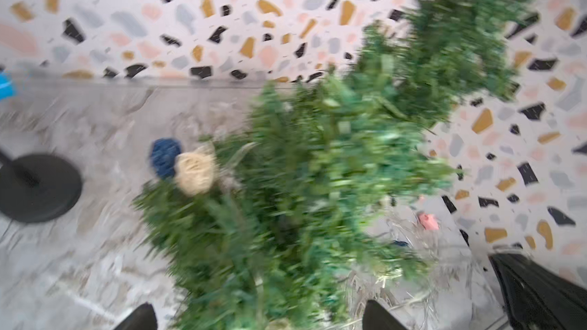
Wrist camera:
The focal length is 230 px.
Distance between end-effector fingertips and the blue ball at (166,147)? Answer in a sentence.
From the fingertips, the distance to the blue ball at (166,147) comes to 14 centimetres.
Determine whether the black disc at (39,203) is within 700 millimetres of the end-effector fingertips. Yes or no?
Yes
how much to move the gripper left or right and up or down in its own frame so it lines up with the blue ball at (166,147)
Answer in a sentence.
To center the blue ball at (166,147) on the tool axis, the gripper moves 7 centimetres left and 3 centimetres up.
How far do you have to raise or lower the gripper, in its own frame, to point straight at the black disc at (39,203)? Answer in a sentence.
The up/down offset of the black disc at (39,203) from the tool axis, in the end effector's frame, is 10 centimetres down.
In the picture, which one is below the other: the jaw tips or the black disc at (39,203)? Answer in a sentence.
In the picture, the jaw tips are below the black disc at (39,203).
